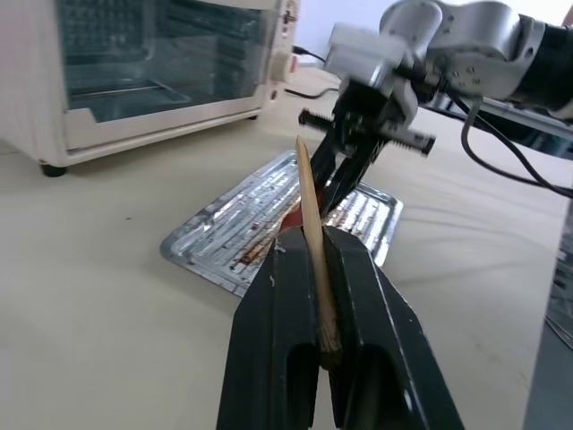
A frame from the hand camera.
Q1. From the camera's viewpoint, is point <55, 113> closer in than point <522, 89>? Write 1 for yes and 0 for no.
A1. 1

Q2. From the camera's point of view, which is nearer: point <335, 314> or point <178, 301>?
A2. Point <335, 314>.

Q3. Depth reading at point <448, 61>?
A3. 28.8 cm.

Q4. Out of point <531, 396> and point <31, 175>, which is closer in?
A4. Point <531, 396>.

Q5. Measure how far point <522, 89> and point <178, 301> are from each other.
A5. 31.2 cm.

